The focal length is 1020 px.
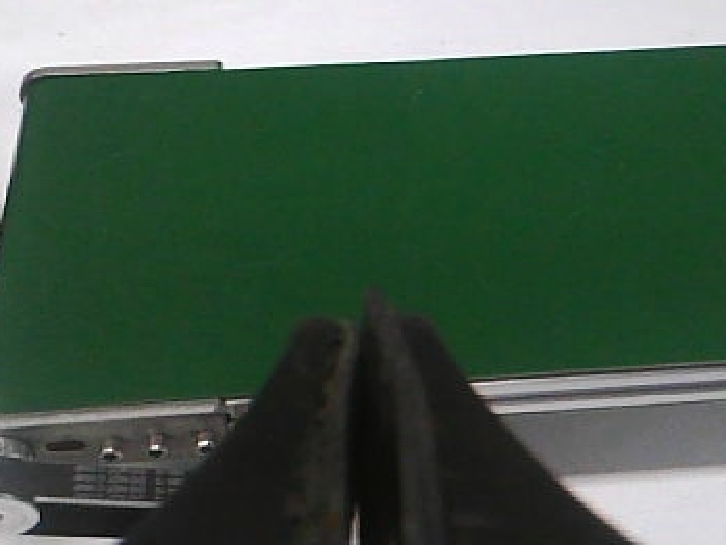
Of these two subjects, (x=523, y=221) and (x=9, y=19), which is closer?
(x=523, y=221)

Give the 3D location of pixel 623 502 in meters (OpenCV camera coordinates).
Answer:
(0.092, 0.080, 0.376)

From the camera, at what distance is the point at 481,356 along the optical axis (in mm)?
331

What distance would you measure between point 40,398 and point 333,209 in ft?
0.382

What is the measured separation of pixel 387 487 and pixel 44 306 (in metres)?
0.260

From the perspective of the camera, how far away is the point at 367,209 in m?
0.365

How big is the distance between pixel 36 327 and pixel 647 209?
0.214 metres

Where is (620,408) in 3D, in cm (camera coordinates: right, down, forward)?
(8.5, 4.4, 34.5)

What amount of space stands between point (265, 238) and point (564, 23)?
0.257m

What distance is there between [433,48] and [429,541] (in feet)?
1.520

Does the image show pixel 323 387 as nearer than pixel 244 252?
Yes

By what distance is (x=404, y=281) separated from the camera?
13.66 inches

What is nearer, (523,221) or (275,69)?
(523,221)

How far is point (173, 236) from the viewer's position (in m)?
0.356

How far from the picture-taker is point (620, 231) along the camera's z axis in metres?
0.362

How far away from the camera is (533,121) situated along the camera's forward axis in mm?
392

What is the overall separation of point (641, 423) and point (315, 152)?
15.1cm

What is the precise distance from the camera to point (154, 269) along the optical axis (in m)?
0.348

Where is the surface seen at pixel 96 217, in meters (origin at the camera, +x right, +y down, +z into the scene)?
(-0.094, -0.020, 0.360)

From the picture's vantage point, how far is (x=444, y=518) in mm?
77

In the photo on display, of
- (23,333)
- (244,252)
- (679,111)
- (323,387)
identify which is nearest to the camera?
(323,387)

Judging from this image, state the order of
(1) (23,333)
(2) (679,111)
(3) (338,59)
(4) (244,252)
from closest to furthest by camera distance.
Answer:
(1) (23,333), (4) (244,252), (2) (679,111), (3) (338,59)

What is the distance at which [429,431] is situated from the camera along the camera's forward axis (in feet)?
0.296
